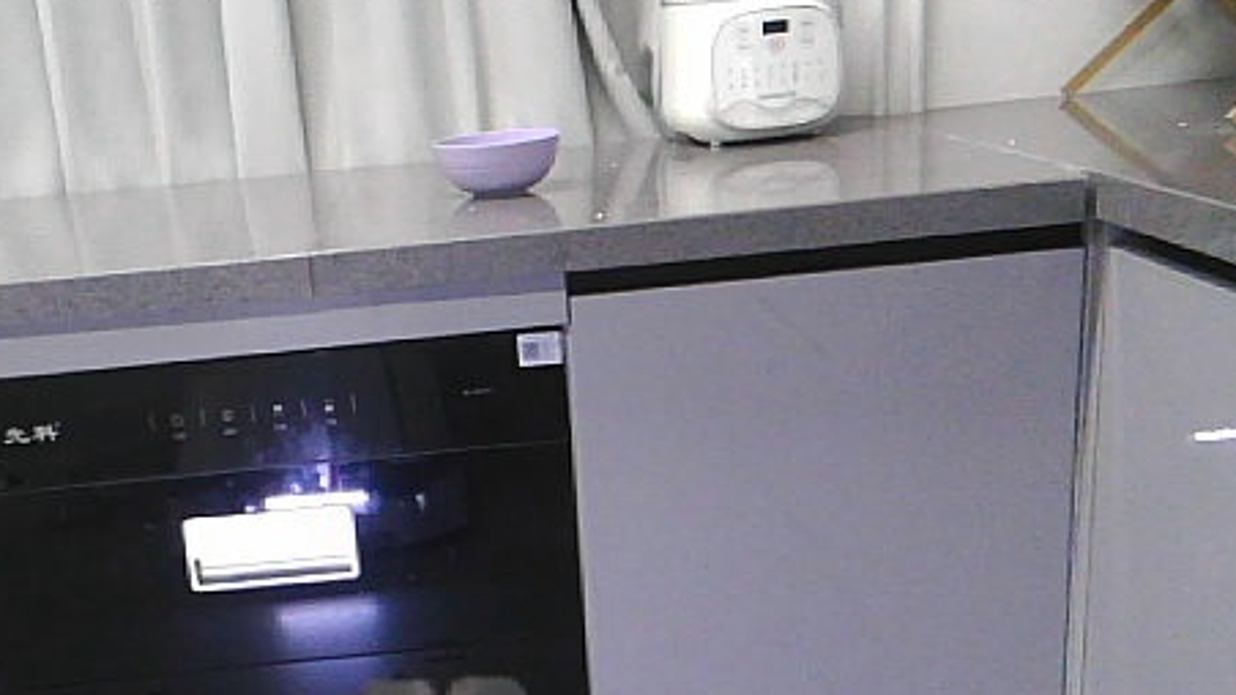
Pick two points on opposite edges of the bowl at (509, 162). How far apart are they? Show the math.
Actual size ≈ 11.5 cm
Opposite edges: (438, 162), (551, 162)
Apparent size = 551 − 438 = 113 px
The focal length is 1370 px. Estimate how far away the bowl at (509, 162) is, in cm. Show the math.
Distance from the camera = focal length × actual size / apparent size = 1370 × 11.5 / 113 = 139.4 cm
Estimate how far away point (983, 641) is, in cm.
135.3
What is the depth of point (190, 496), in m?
1.304
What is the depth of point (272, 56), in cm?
177.9
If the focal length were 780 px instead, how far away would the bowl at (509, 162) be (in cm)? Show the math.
Distance from the camera = focal length × actual size / apparent size = 780 × 11.5 / 113 = 79.4 cm
